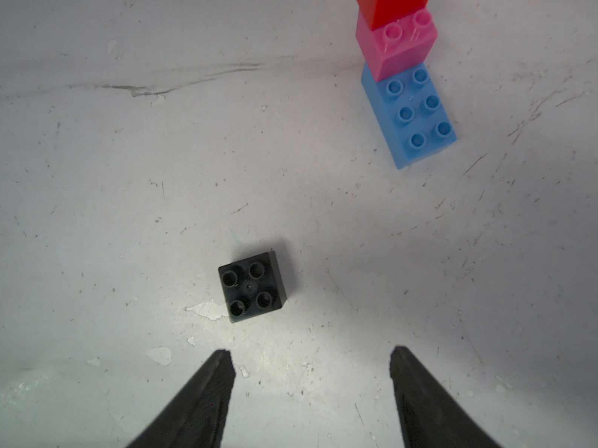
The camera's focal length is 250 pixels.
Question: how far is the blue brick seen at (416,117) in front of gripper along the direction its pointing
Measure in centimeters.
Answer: 9.9 centimeters

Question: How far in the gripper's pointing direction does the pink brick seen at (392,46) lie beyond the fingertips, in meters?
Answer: 0.093 meters

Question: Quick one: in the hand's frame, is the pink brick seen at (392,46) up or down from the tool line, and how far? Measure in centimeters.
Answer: up by 10.4 centimeters

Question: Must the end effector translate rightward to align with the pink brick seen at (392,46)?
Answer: yes

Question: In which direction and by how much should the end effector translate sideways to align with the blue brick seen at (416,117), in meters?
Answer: right by 0.064 meters

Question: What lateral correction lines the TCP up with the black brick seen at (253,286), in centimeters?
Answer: left by 3.3 centimeters

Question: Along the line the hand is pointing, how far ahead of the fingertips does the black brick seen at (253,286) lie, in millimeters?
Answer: 54 millimeters

